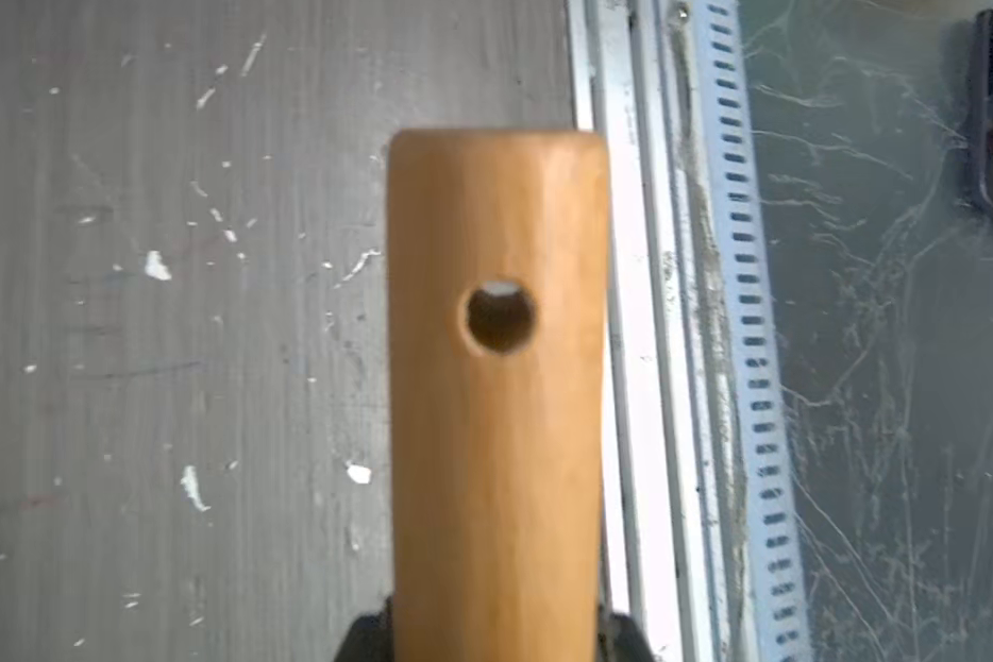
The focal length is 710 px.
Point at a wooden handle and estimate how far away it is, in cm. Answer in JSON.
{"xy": [500, 198], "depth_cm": 5.8}
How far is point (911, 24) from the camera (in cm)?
52.6
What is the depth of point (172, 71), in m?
0.271
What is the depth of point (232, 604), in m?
0.249
